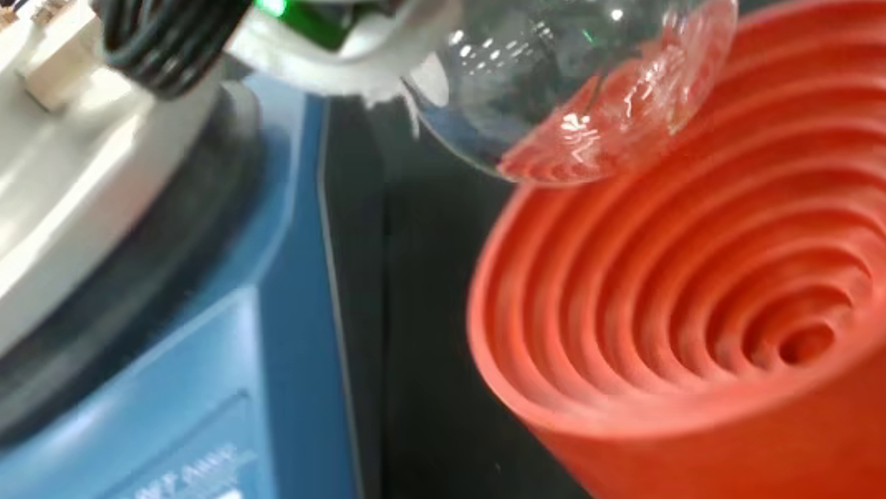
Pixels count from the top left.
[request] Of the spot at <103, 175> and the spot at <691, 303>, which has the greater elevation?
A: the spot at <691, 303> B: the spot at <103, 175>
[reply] B
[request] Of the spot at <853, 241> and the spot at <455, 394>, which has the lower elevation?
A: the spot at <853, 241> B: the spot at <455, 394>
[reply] B
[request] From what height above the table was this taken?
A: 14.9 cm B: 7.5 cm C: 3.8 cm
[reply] A
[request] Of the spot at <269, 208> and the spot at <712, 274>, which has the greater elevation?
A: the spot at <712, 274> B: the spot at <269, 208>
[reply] B
